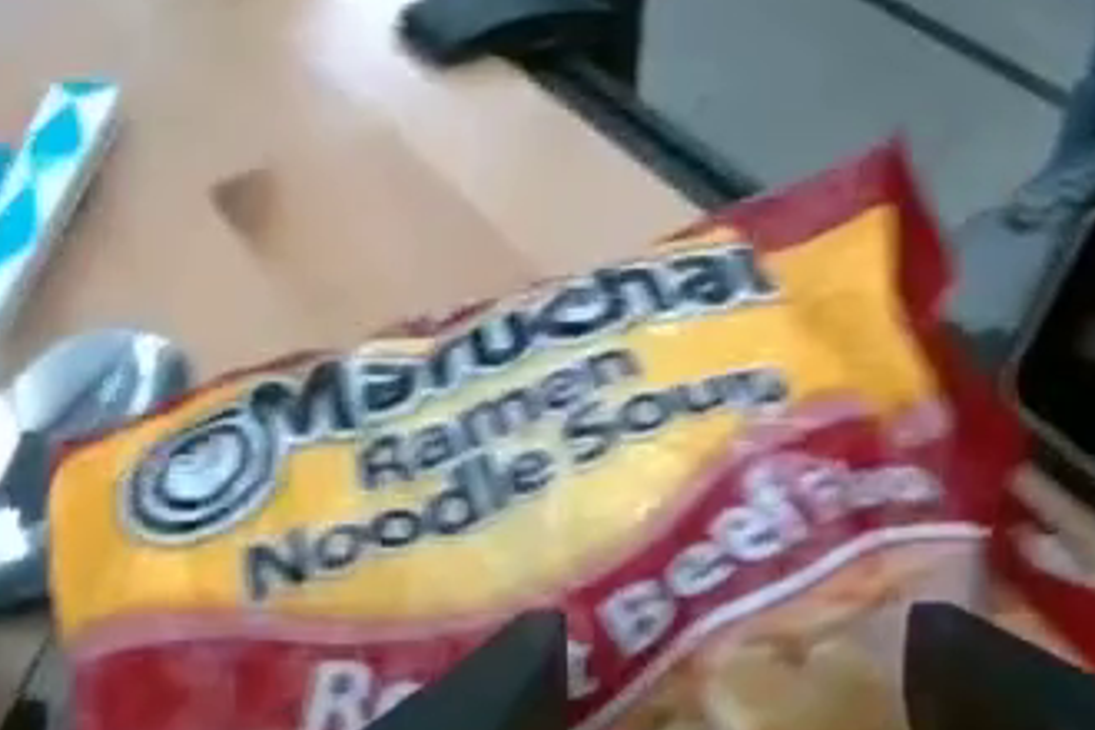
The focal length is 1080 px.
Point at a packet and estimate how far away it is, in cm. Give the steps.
Location: (681, 446)
Edges: (54, 593), (980, 593)
Size in pixels = 980 - 54 = 926 px
Real size ≈ 10.6 cm
Distance from the camera = focal length * real size / size in pixels = 1080 * 10.6 / 926 = 12.4 cm
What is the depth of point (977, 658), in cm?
8.9
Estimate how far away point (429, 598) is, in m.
0.119
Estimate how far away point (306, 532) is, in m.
0.126
